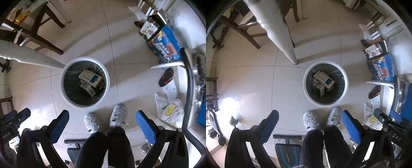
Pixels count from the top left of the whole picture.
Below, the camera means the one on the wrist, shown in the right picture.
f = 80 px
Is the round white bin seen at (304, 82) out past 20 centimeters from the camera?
Yes
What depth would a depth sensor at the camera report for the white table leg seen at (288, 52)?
Roughly 33.8 centimeters
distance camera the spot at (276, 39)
Roughly 21.1 centimeters
